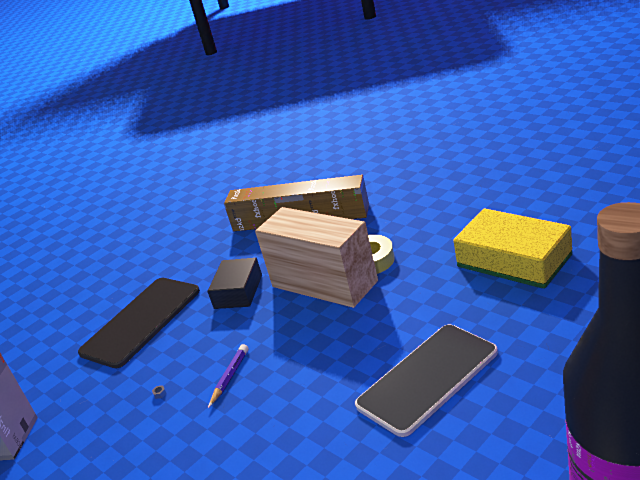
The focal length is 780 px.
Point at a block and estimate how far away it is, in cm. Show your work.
Location: (318, 255)
Edges: (260, 247), (374, 267)
Size in the image = sqrt((374 - 260)^2 + (267 - 247)^2) = 116 px
Real size: about 13.8 cm
Distance from the camera = focal length * real size / size in the image = 780 * 13.8 / 116 = 92.8 cm
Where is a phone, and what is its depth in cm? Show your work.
Location: (138, 322)
Edges: (95, 361), (184, 282)
Size in the image = sqrt((184 - 95)^2 + (361 - 282)^2) = 119 px
Real size: about 15.4 cm
Distance from the camera = focal length * real size / size in the image = 780 * 15.4 / 119 = 100.9 cm
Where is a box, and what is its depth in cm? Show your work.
Location: (298, 196)
Edges: (226, 211), (367, 195)
Size in the image = sqrt((367 - 226)^2 + (211 - 195)^2) = 142 px
Real size: about 19.8 cm
Distance from the camera = focal length * real size / size in the image = 780 * 19.8 / 142 = 108.8 cm
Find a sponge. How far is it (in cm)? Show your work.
Location: (514, 247)
Edges: (456, 236), (568, 259)
Size in the image = sqrt((568 - 456)^2 + (259 - 236)^2) = 114 px
Real size: about 12.7 cm
Distance from the camera = focal length * real size / size in the image = 780 * 12.7 / 114 = 86.9 cm
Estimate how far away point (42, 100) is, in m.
1.80
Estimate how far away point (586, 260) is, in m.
0.87
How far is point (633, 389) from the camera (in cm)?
43.6
